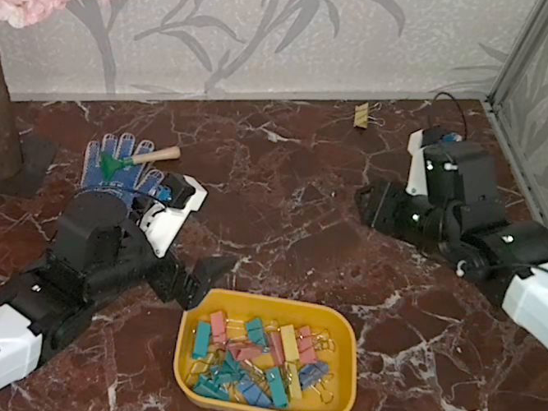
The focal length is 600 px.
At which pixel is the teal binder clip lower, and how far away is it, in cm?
(202, 338), 88.9 cm
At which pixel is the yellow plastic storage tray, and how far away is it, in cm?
(282, 355), 87.3 cm
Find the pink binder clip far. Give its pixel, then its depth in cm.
(306, 334), 88.4 cm
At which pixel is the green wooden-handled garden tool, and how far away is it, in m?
(111, 164), 1.120 m
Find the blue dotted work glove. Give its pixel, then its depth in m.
(137, 174), 1.111 m
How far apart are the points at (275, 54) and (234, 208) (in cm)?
33.5
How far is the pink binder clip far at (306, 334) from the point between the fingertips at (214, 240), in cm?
23.6
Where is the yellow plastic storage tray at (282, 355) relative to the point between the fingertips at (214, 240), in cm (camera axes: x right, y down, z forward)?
10.2, 18.1, 10.1
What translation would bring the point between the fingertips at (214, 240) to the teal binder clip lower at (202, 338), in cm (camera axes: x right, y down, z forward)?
-1.2, 16.1, 11.7
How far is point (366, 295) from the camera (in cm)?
96.0
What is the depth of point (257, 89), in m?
1.27
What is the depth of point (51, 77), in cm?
124.4
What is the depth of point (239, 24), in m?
1.15
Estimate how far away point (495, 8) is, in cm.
112.2
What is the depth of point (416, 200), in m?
0.71
